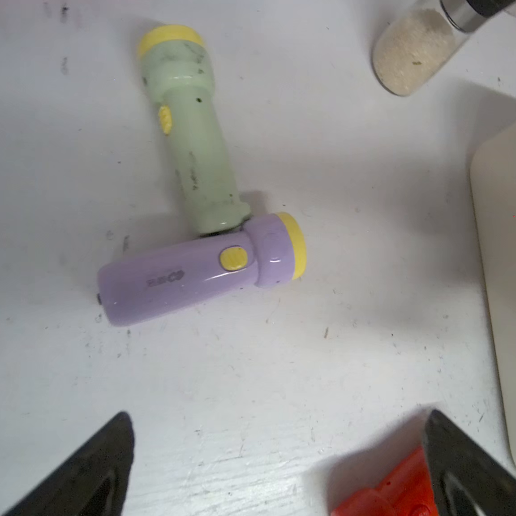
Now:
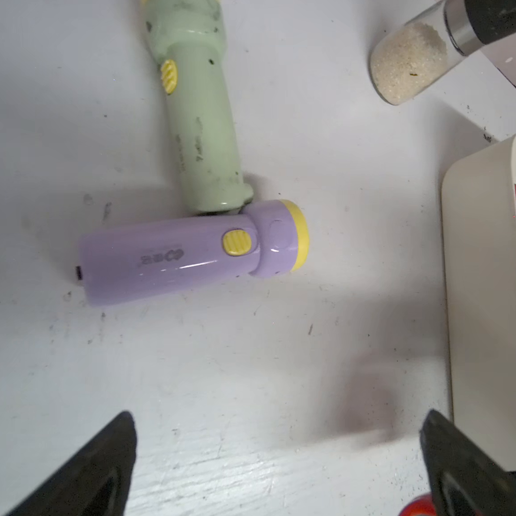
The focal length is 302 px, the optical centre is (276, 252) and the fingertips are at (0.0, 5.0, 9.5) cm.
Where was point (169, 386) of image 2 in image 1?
[190, 391]
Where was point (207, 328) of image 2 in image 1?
[222, 337]
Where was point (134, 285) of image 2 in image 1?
[144, 306]
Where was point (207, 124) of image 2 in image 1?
[199, 156]
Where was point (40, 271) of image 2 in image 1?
[75, 299]
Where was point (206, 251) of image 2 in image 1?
[205, 269]
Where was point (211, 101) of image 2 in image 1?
[202, 135]
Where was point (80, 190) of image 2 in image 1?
[101, 227]
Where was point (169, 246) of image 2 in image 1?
[171, 269]
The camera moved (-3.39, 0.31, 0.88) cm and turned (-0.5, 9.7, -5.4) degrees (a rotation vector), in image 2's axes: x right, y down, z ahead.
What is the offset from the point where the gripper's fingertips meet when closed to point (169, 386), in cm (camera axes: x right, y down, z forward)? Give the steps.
Match in image 1: (190, 391)
Lens distortion: small
Without the rotation = (190, 391) rotated by (0.5, -9.7, 5.4) degrees = (118, 386)
Shift in x = 118 - 169 = -51 px
Pixels from centre = 118 - 276 = -158 px
Depth = (focal length * move right - pixels from centre * move ahead) / shift = (302 * (-3.39) - (-158) * 0.88) / (-51) = (-1023.78 - (-139.04)) / (-51) = -884.74 / (-51) = 17.3 cm
Right of the camera ≈ -6.1 cm
Down from the camera ≈ 7.2 cm
Offset = (right, down, depth) - fingertips = (-6.1, 7.2, 17.3) - (0.0, 5.0, 9.5) = (-6.1, 2.2, 7.8) cm
Between the fingers? no
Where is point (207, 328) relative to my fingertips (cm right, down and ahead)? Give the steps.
Match in image 1: (222, 337)
Lens distortion: small
Without the rotation = (222, 337) rotated by (0.5, -9.7, 5.4) degrees = (159, 330)
Shift in x = 159 - 207 = -48 px
Pixels from centre = 159 - 276 = -117 px
Depth = (focal length * move right - pixels from centre * move ahead) / shift = (302 * (-3.39) - (-117) * 0.88) / (-48) = (-1023.78 - (-102.96)) / (-48) = -920.82 / (-48) = 19.2 cm
Right of the camera ≈ -4.3 cm
Down from the camera ≈ 4.5 cm
Offset = (right, down, depth) - fingertips = (-4.3, 4.5, 19.2) - (0.0, 5.0, 9.5) = (-4.3, -0.5, 9.7) cm
Between the fingers? no
